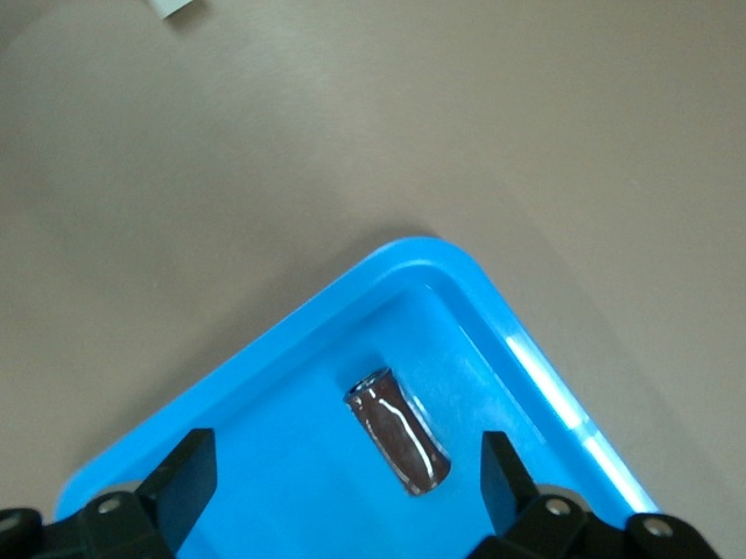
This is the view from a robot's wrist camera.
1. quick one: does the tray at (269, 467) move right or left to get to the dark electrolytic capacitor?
Right
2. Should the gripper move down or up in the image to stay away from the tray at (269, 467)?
Up
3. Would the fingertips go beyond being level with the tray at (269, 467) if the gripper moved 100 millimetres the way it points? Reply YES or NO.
YES
